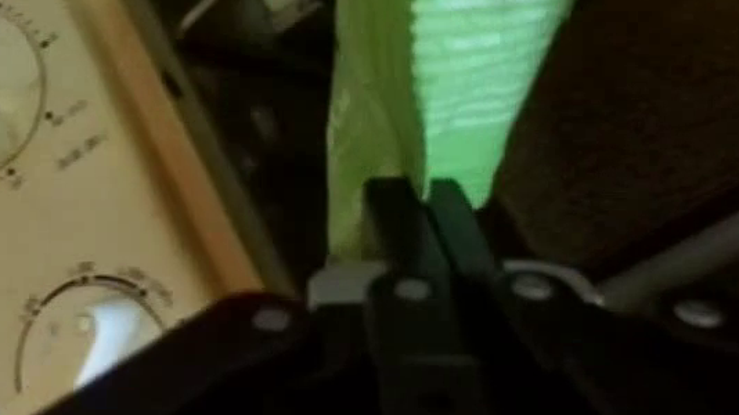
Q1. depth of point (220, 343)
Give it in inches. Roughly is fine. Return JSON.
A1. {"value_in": 5}

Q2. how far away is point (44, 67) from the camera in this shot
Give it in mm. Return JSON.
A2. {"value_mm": 237}

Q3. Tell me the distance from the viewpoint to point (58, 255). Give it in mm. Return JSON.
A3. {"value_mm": 237}

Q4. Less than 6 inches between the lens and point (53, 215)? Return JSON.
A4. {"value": false}

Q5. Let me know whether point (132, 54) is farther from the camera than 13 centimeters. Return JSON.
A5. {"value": true}

